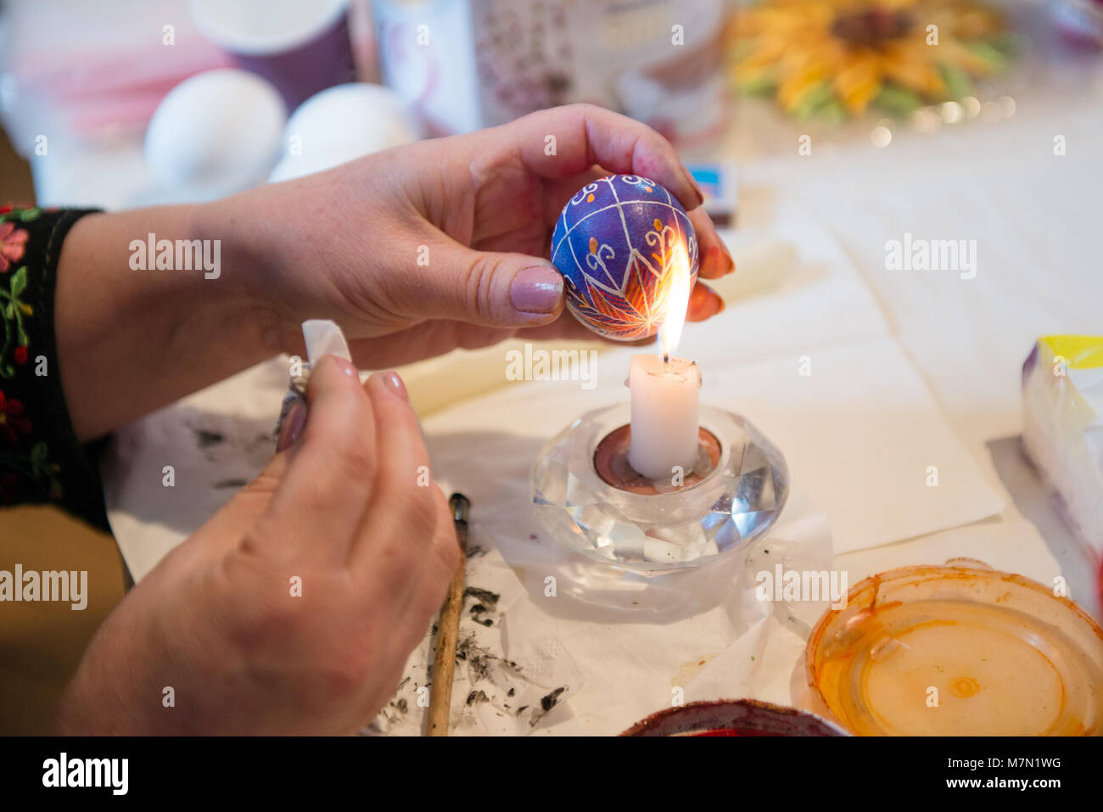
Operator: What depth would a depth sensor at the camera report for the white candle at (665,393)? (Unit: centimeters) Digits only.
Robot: 41.1
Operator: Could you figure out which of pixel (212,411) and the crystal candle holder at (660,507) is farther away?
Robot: pixel (212,411)
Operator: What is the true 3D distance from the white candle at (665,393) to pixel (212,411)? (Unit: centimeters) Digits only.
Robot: 20.3
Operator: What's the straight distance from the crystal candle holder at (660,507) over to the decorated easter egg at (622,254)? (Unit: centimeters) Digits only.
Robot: 7.9
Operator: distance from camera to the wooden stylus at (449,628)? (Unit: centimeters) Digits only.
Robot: 40.6
